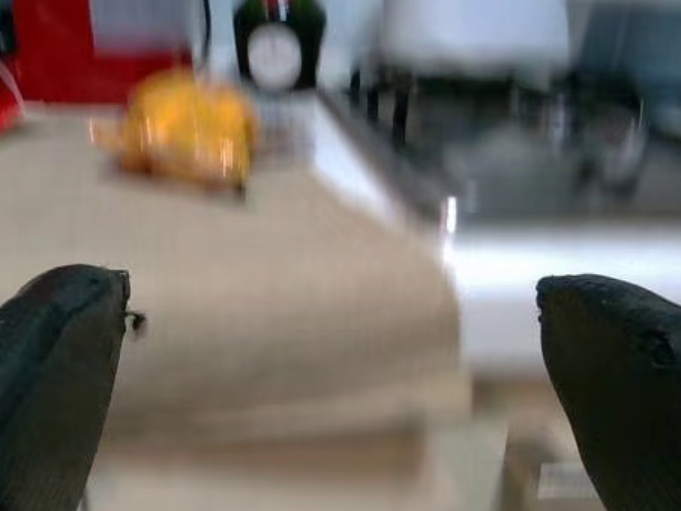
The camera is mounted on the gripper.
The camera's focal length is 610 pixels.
Q1. What's the camera depth reading for the packet at [177, 125]? Answer in mm. Leave out the unit.
A1. 300

Q2. depth of point [471, 433]
Answer in mm. Leave out the unit.
A2. 279

Q3. what is distance of point [450, 50] to the camera
Answer in mm. Leave out the unit.
A3. 525

Q4. In terms of distance to the camera, which is greater: point [656, 354] or point [353, 499]?
A4. point [353, 499]

Q5. In this photo, does point [578, 345] lie less than 220 mm from the point the shot was taken from?
A5. Yes

Q6. What's the depth of point [354, 508] in this frame? Answer in mm. Leave out the unit.
A6. 287

Q7. Kindly provide the distance between the packet at [177, 125] and point [656, 354]. Answer in mm. Leave out the unit.
A7. 266

Q8. Point [65, 249] — depth? Answer in mm. Leave out the unit.
A8. 229

